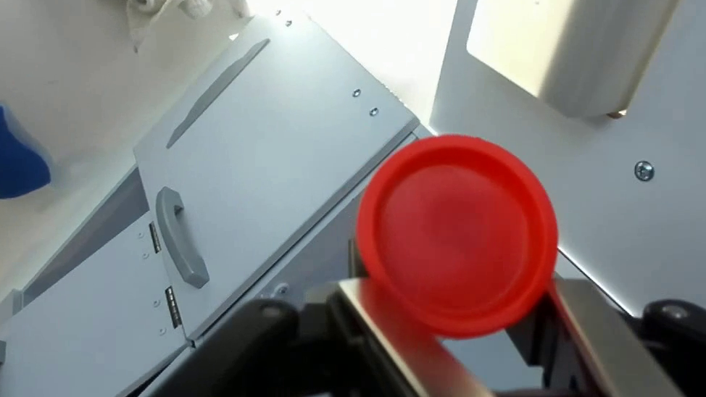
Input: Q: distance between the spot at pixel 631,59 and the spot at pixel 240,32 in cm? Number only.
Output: 51.8
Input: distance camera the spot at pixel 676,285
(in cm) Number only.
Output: 24.4
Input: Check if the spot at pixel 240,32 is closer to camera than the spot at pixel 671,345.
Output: No
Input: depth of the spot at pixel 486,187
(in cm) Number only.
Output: 12.9
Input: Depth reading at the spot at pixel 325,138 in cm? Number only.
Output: 43.8
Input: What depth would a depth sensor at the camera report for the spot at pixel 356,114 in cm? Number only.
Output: 42.9
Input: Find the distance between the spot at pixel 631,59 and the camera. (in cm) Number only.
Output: 23.4
